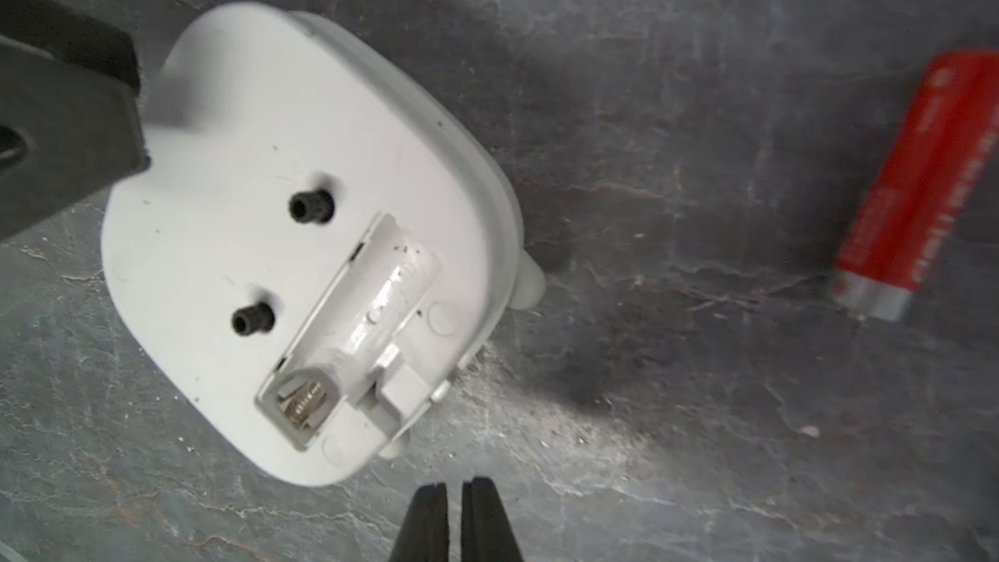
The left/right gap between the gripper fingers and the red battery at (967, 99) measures 9.2 cm to the right.
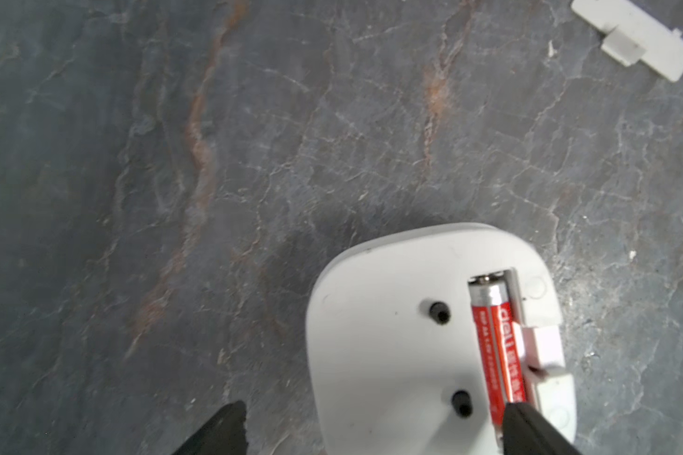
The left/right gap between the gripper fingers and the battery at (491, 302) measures 4.3 cm to the right.
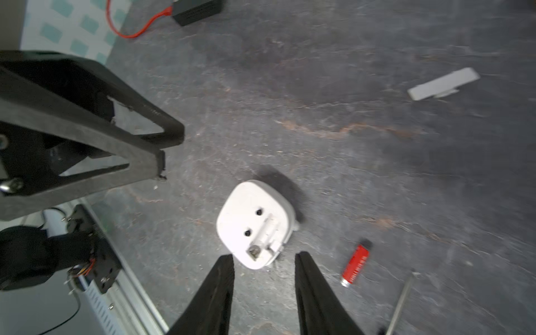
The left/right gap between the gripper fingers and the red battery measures 10.9 cm to the right.
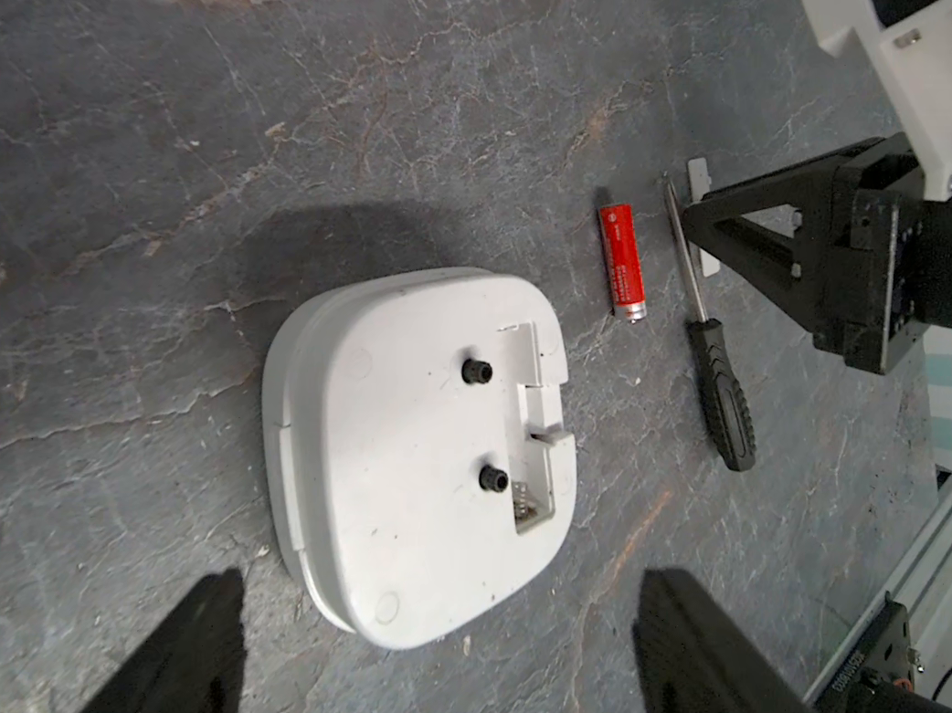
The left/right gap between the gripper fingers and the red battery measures 7.9 cm to the right.
